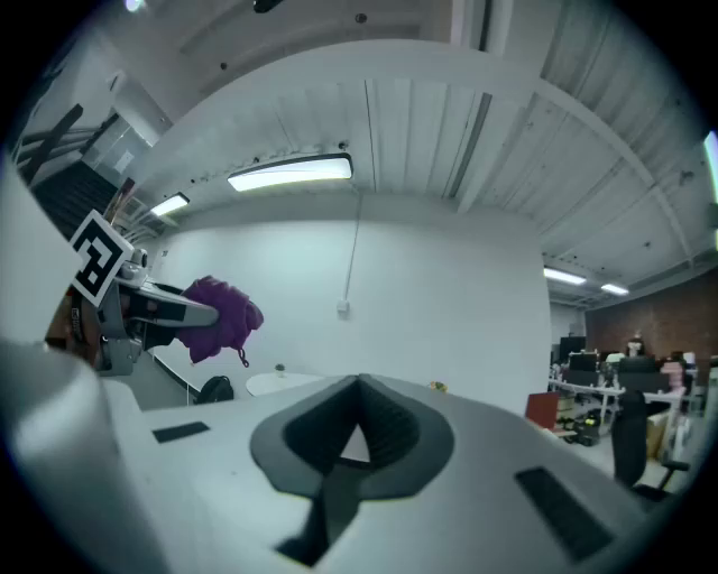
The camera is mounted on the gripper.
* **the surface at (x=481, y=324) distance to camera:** 118.9 centimetres
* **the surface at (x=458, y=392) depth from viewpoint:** 107.4 centimetres
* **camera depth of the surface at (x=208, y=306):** 15.7 centimetres
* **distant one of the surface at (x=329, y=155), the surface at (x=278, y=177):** the surface at (x=278, y=177)
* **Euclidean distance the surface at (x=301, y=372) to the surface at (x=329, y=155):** 166.1 centimetres
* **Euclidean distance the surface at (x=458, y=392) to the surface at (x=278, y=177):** 222.9 centimetres
